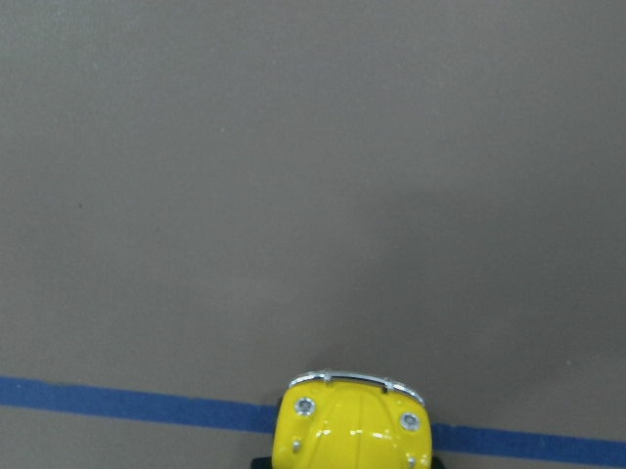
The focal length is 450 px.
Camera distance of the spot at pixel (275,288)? About 16.8 cm.
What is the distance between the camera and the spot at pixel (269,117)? About 17.0 cm.
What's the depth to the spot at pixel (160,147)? About 16.7 cm.
